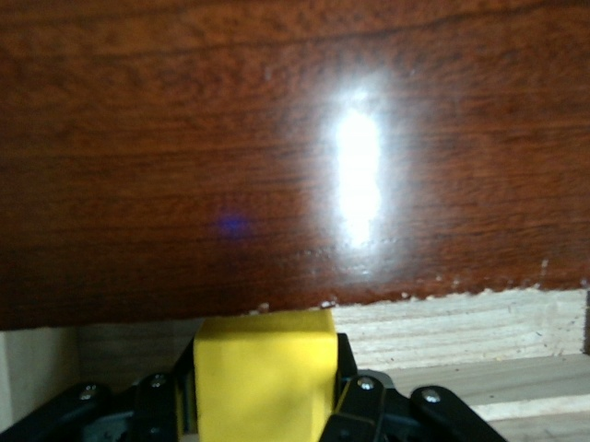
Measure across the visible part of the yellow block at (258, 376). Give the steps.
Physical size ≈ 4.9 cm
Opposite edges: (194, 376), (335, 376)
Apparent size = 335 − 194 = 141 px
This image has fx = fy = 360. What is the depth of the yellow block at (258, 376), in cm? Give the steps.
Depth = focal length × physical size / apparent size = 360 × 4.9 / 141 = 12.5 cm
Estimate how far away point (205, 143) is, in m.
0.100
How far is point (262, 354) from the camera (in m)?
0.124
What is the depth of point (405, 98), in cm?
10.6
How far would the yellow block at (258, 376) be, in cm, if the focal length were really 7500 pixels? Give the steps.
Depth = focal length × physical size / apparent size = 7500 × 4.9 / 141 = 260.6 cm
